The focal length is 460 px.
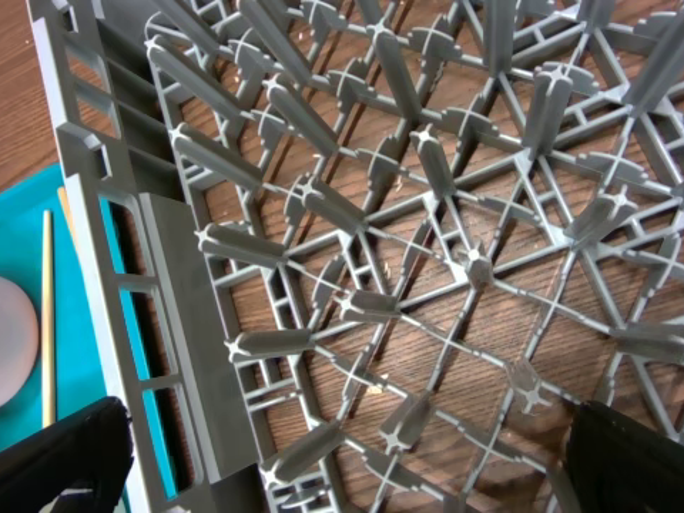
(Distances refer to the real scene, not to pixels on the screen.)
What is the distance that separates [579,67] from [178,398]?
0.848 feet

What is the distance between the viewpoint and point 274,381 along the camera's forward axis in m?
0.270

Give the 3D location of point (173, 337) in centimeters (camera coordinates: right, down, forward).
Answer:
(-8.7, 4.2, 24.1)

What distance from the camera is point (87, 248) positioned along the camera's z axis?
215 mm

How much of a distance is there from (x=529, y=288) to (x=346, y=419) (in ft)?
0.408

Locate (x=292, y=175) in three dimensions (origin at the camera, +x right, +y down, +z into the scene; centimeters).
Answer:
(-3.1, -5.2, 29.7)

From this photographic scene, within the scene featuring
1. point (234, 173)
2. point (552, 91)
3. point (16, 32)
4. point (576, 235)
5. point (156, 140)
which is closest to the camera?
point (552, 91)

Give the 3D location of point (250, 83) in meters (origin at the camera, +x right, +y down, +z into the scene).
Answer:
(-0.060, -0.113, 0.302)

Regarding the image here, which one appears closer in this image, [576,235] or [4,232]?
[576,235]

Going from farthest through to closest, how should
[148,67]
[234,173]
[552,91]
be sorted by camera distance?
[148,67]
[234,173]
[552,91]

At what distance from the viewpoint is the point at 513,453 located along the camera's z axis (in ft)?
0.731

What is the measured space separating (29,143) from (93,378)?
0.205 metres

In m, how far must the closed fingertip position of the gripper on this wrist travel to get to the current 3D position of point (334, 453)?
0.187

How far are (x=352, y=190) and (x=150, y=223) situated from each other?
118 millimetres

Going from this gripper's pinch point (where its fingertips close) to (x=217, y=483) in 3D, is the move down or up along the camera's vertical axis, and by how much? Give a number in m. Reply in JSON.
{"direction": "down", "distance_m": 0.078}

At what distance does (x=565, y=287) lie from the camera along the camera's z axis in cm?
23.3

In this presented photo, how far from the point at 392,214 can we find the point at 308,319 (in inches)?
3.08

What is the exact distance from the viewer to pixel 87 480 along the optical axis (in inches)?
3.23

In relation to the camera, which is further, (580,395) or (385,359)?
(385,359)

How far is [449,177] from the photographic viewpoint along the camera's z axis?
0.722ft

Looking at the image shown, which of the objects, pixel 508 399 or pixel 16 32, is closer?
pixel 508 399

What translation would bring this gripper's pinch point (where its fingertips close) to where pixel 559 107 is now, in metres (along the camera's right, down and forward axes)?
(0.087, -0.095, 0.090)

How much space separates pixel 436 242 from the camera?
0.258 metres

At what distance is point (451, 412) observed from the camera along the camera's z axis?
0.250 metres

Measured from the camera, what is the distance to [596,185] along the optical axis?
0.765 ft

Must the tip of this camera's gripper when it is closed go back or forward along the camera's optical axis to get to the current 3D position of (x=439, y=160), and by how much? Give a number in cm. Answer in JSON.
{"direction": "forward", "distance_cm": 10.1}

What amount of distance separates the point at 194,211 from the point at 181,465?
0.526 ft
